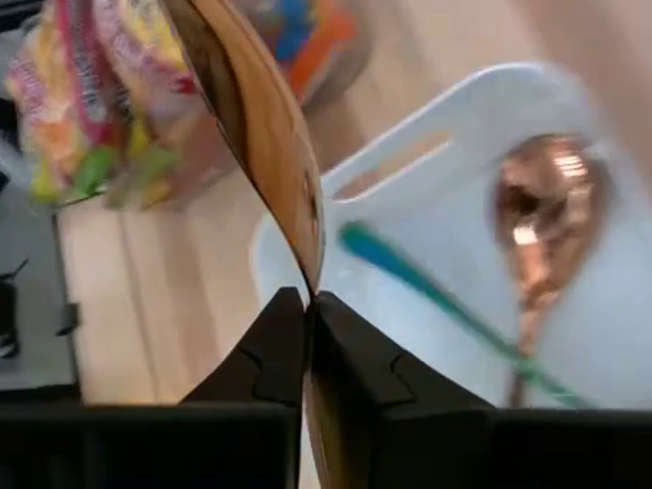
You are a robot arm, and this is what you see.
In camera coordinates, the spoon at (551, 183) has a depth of 18.9 centimetres.
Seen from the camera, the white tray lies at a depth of 17.8 centimetres.
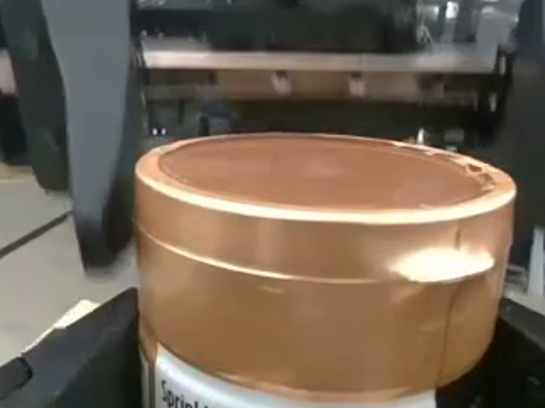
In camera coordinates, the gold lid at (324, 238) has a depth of 6.5 centimetres.
